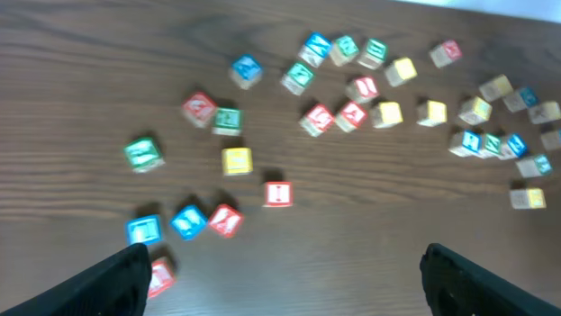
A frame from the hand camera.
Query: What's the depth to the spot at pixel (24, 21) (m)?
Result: 0.366m
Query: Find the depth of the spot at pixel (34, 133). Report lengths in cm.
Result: 34.6cm
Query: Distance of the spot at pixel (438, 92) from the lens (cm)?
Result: 49.7cm
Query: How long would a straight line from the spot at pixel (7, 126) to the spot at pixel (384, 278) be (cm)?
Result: 51.7cm
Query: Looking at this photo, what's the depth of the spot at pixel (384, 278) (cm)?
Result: 41.4cm
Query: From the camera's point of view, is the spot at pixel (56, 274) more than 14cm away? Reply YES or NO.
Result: YES
